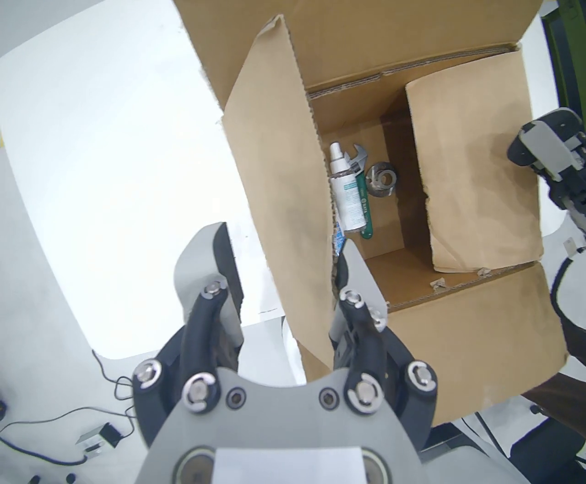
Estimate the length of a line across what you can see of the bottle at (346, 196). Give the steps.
Actual size ≈ 13.6 cm
Edges: (334, 142), (355, 231)
Size in pixels = √((355 - 334)² + (231 - 142)²) = 91 px
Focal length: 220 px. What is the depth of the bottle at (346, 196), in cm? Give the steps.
Distance from the camera = focal length × actual size / size in pixels = 220 × 13.6 / 91 = 32.9 cm
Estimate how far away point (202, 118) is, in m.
0.332
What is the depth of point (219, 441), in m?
0.050
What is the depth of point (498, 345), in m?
0.214
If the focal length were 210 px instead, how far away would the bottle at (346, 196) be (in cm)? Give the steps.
Distance from the camera = focal length × actual size / size in pixels = 210 × 13.6 / 91 = 31.4 cm
